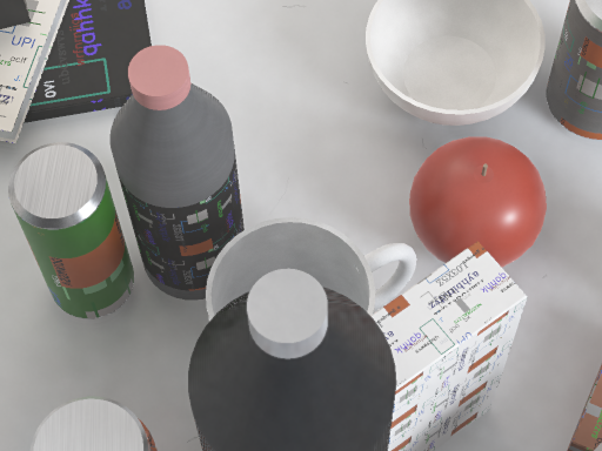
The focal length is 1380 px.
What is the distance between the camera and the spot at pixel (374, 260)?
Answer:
Looks like 0.765 metres.
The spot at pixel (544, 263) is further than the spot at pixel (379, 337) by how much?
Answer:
My estimate is 0.277 metres.
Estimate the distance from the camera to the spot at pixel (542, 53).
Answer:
The depth is 0.871 metres.
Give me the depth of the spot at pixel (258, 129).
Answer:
The depth is 0.906 metres.
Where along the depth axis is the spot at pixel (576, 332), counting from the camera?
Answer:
About 0.840 metres from the camera.
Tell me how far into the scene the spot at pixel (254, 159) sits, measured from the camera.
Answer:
Looks like 0.896 metres.
